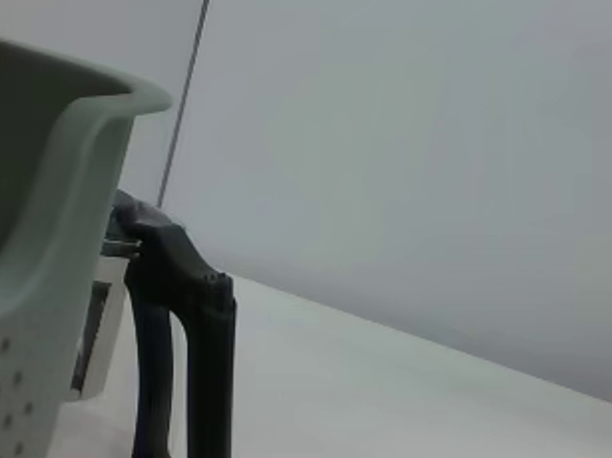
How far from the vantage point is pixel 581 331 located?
83.4cm

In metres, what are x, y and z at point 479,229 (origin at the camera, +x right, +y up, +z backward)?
(0.120, -0.001, -0.844)

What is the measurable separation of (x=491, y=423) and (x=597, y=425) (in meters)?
0.089

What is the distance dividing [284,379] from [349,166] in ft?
0.707

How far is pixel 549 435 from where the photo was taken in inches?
28.33

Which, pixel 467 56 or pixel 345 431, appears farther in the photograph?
pixel 467 56

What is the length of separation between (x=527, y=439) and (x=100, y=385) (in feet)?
0.939

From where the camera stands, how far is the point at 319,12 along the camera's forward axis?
855 mm

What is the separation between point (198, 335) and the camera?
459 mm

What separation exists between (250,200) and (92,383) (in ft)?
1.280

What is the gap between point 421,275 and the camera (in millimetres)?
860

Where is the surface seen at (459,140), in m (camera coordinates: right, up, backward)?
(0.106, 0.062, -0.839)

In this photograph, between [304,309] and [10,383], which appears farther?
[304,309]

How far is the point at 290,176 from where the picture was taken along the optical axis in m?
0.878

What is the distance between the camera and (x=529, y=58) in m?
0.818

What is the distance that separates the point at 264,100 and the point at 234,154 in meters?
0.046

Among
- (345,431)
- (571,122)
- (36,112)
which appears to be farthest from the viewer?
(571,122)

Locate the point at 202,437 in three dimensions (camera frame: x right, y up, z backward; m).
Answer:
(-0.039, -0.079, -0.467)

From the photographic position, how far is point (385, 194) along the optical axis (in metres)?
0.860

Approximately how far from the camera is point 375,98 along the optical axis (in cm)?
85.2

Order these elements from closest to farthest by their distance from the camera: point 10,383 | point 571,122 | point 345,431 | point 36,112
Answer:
1. point 10,383
2. point 36,112
3. point 345,431
4. point 571,122

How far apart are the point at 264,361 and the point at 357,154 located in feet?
0.662

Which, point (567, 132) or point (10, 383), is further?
point (567, 132)
